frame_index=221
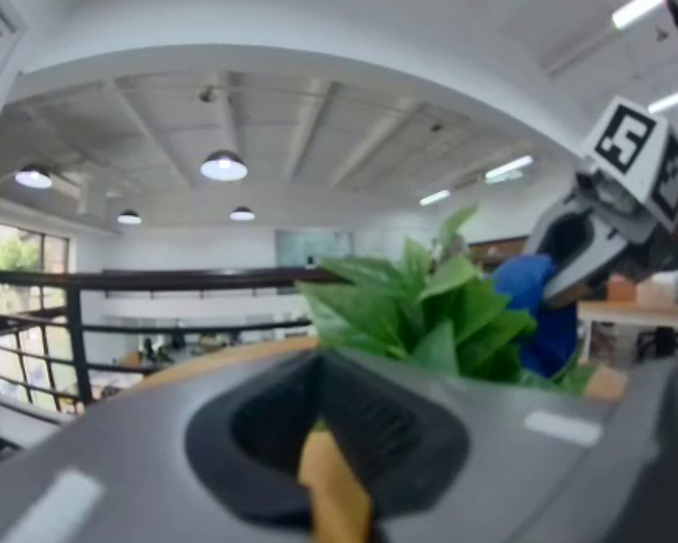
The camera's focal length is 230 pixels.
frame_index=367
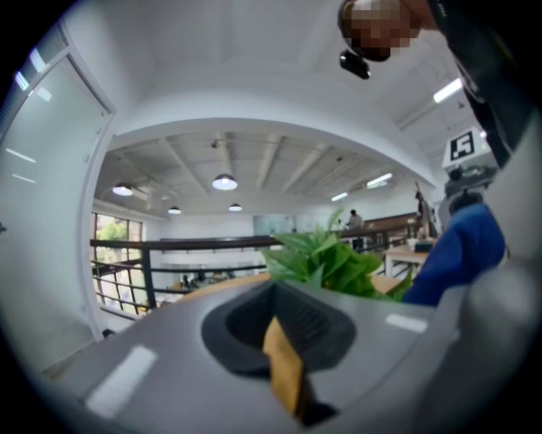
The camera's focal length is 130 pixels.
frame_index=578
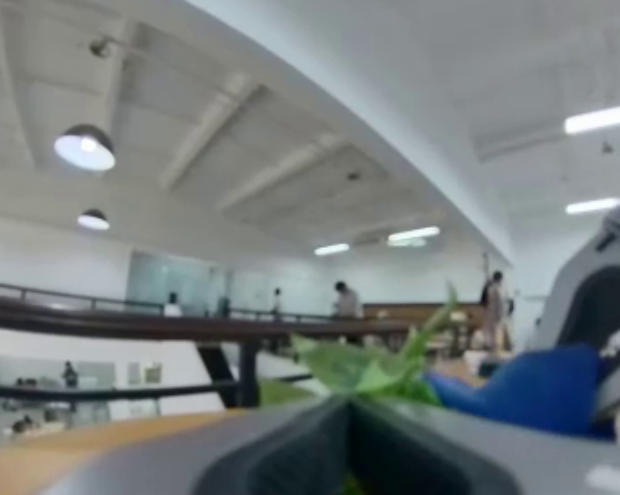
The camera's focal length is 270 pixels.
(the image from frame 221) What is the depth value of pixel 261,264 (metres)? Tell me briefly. 6.29 m or so.
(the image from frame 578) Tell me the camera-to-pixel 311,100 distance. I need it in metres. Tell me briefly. Close to 1.43 m.
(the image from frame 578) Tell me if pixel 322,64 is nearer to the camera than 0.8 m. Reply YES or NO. NO
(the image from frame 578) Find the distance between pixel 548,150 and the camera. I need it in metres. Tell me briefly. It's 2.94 m away.
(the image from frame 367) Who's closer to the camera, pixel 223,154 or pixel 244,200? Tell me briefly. Pixel 223,154 is closer.
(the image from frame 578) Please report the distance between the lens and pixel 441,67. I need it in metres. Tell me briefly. Approximately 2.42 m.
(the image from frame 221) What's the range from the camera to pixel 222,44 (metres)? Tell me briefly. I'd say 0.78 m.
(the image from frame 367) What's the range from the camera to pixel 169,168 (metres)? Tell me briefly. Estimated at 3.57 m.
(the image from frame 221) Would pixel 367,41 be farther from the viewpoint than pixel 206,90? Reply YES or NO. NO
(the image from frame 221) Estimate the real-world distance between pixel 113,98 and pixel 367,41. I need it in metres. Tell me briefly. 3.68 m or so.
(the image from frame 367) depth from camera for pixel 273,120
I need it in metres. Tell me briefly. Its depth is about 1.16 m.
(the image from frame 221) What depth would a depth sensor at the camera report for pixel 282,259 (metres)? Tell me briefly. Looks like 6.52 m.
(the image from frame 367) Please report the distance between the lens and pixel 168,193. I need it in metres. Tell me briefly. 4.47 m from the camera.
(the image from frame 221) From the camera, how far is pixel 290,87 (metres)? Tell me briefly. I'd estimate 2.81 m.
